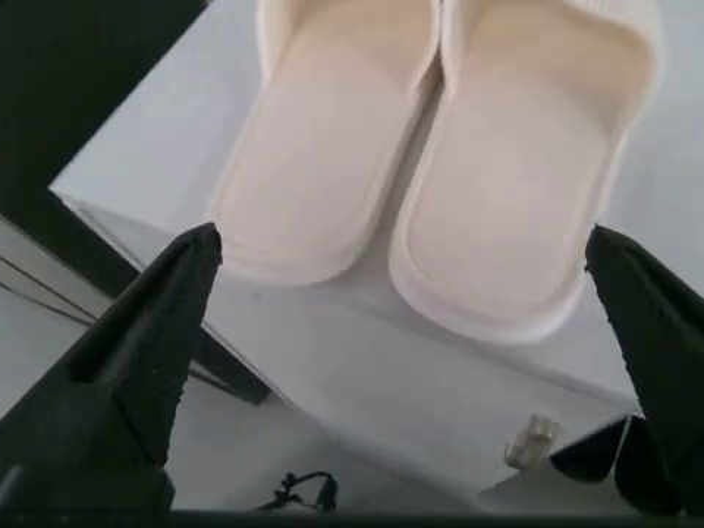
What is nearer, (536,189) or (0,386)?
(536,189)

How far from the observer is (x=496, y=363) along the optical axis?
0.723 feet

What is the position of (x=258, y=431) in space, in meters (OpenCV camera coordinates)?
(-0.212, 0.382, 1.102)

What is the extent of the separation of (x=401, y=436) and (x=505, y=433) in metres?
0.23

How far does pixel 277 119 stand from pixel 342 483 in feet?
3.04

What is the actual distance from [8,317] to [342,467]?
40.03 inches

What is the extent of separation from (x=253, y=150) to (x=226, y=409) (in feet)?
3.22

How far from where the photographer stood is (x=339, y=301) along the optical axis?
24.0 cm

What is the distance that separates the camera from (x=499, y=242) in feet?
0.75

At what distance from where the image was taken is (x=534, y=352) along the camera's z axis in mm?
199

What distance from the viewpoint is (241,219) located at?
0.25 m

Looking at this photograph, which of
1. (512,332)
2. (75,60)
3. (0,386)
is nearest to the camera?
(512,332)

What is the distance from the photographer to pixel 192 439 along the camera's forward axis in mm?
1122

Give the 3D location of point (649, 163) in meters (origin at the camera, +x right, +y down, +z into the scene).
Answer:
(0.157, -0.053, 0.245)

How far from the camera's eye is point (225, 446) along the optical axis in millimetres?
1102

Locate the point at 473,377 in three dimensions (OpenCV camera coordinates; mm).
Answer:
(65, 61, 257)

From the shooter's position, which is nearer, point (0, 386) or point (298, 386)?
point (298, 386)

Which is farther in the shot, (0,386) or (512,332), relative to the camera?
(0,386)

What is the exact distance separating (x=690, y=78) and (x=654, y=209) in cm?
11.1

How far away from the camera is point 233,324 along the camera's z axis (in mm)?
369

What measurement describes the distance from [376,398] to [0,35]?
422 mm

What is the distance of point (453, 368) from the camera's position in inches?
10.14

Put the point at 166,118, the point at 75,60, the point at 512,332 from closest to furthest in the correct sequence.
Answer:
the point at 512,332
the point at 166,118
the point at 75,60
